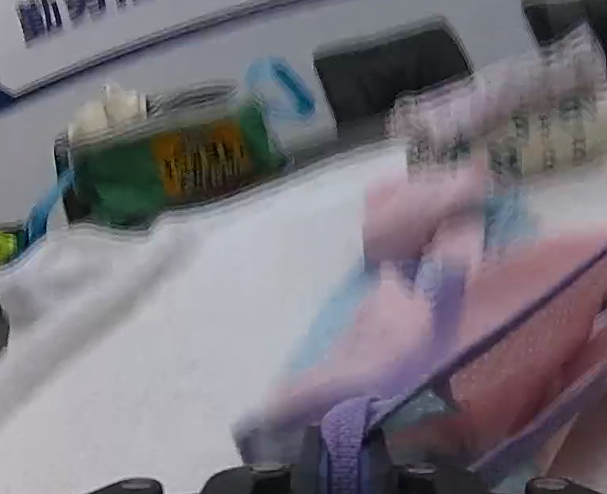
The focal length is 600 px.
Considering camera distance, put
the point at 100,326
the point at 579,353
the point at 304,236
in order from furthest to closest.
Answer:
the point at 304,236 → the point at 100,326 → the point at 579,353

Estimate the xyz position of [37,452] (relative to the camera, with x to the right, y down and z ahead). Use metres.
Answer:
(-0.154, 0.114, 0.303)

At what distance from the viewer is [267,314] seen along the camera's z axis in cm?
39.3

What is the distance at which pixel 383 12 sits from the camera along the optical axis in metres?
2.676

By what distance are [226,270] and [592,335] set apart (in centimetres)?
37.2

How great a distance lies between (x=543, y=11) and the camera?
1.655m

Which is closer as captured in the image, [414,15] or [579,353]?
[579,353]

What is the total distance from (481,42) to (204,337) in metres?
2.796

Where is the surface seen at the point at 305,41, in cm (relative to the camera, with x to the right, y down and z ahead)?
(0.2, -95.3, 265.4)

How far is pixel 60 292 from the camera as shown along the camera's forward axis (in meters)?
0.505

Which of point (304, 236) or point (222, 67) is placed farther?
point (222, 67)

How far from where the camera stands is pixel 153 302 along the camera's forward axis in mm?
489

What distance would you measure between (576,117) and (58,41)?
2546 mm

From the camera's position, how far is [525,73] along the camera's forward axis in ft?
1.517

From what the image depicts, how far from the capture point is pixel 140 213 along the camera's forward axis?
801 mm

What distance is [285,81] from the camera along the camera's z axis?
90.3 centimetres

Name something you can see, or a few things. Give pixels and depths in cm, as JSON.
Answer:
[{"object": "green bag", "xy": [175, 163], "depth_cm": 78.9}, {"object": "white towel", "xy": [88, 362], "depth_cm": 40.6}]

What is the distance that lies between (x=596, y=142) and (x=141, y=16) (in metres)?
2.453
